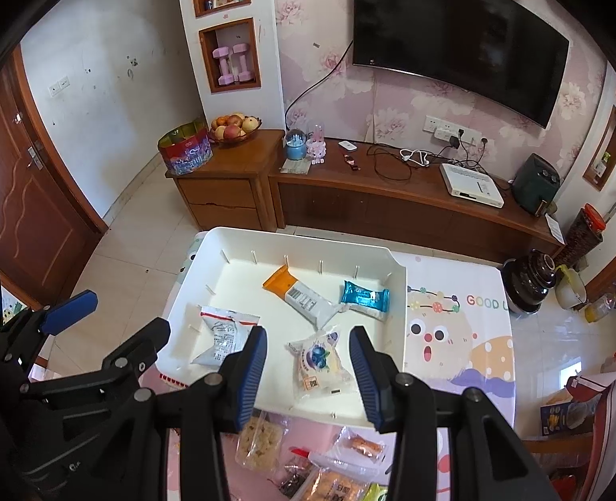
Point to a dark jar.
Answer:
(527,281)

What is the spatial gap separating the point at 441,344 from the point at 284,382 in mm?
253

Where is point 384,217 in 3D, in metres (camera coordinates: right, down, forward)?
(0.369, -0.163, 1.140)

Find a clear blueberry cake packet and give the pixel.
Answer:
(319, 359)

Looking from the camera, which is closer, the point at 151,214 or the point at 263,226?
the point at 263,226

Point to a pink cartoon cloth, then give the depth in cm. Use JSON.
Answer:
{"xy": [459, 333], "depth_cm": 33.6}

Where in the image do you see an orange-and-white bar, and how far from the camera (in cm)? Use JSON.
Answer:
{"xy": [303, 299], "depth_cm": 36.4}

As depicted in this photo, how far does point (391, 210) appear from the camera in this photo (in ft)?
3.572

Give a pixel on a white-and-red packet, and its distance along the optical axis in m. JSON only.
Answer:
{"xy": [223, 333], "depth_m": 0.295}

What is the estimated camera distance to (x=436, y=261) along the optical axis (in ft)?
1.383

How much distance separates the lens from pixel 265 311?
379 mm

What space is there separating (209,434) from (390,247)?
4.242 ft

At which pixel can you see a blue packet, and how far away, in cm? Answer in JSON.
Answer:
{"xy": [365, 297], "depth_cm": 35.8}

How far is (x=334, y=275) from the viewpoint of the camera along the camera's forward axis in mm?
407

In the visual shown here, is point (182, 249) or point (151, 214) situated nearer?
point (182, 249)

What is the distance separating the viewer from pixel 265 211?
44.23 inches

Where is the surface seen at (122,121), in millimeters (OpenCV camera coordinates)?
(-1523, -1114, 1376)

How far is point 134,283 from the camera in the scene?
3.872ft

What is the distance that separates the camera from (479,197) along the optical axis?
93.0cm

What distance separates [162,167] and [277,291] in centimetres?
219.3

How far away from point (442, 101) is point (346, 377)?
1.258 meters

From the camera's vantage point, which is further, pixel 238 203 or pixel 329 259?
pixel 238 203

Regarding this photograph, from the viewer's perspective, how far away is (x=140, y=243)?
1363 millimetres
